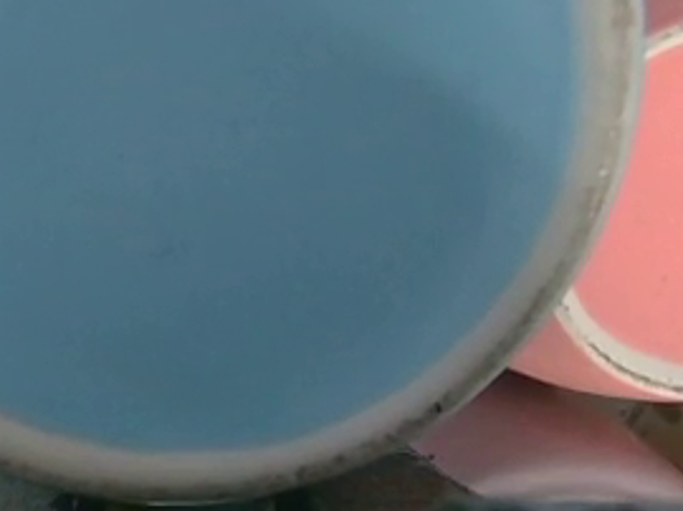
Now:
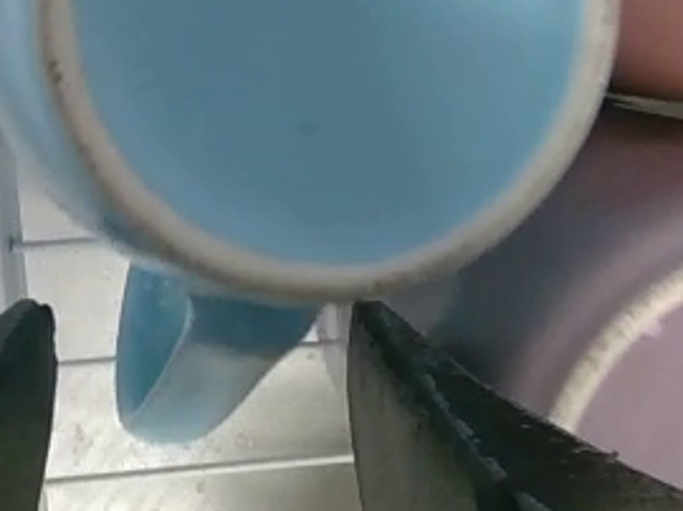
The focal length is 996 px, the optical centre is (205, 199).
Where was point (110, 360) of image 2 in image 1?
out of view
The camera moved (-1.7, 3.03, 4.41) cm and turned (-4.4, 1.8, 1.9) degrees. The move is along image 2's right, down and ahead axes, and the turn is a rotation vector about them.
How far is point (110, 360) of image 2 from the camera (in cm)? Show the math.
Same point in image 1: out of view, so can't triangulate
Depth ≈ 25.4 cm
